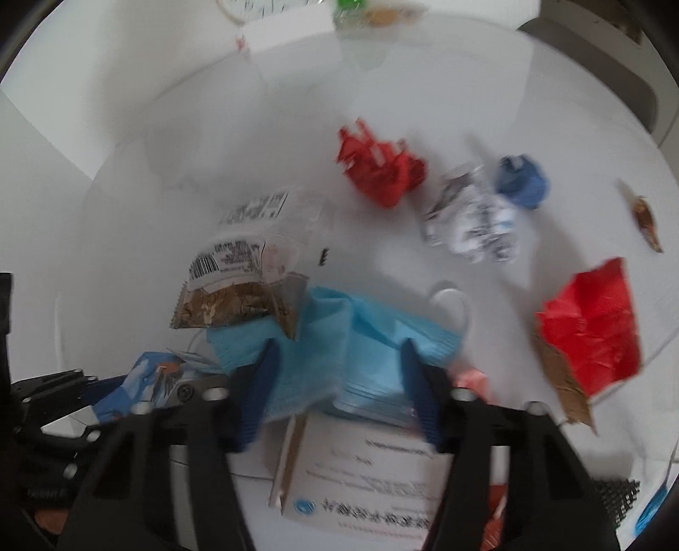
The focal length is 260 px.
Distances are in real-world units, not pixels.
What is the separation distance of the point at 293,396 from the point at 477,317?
0.124 metres

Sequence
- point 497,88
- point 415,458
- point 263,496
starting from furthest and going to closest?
point 497,88 > point 263,496 > point 415,458

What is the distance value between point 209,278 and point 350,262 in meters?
0.095

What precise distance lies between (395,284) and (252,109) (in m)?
0.302

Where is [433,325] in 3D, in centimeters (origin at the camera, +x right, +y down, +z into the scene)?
(6.0, 3.0, 15.7)

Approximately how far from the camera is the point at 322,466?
4.87 inches

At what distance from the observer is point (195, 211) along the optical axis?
238mm

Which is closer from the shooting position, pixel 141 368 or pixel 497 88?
pixel 141 368

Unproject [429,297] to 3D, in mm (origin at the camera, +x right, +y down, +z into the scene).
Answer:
(59, 12, 164)

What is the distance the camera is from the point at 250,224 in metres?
0.138

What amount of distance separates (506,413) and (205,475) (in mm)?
92

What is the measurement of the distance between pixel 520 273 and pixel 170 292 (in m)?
0.295

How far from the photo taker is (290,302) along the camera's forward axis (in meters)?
0.134

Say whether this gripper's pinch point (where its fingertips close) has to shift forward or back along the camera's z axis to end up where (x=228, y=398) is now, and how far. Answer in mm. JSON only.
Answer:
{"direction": "back", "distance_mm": 55}

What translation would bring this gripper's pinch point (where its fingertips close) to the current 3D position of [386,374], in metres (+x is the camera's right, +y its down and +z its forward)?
(0.026, 0.018, 0.012)

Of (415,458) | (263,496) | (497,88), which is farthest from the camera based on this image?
(497,88)

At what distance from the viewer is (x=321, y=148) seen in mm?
229

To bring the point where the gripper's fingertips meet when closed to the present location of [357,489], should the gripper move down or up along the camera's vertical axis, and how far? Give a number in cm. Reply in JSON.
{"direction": "down", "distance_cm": 8.6}

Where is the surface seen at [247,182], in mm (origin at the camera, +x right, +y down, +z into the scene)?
(-90, -95, 234)

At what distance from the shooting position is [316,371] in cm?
13.3

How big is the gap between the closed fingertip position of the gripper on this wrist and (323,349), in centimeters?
1.2

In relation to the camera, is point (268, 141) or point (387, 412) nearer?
point (387, 412)

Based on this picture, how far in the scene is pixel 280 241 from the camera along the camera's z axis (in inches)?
5.37

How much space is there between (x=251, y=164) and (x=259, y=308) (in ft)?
0.579

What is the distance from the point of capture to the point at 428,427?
7.4 centimetres

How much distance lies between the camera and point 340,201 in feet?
0.664

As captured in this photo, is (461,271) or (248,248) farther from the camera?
(461,271)
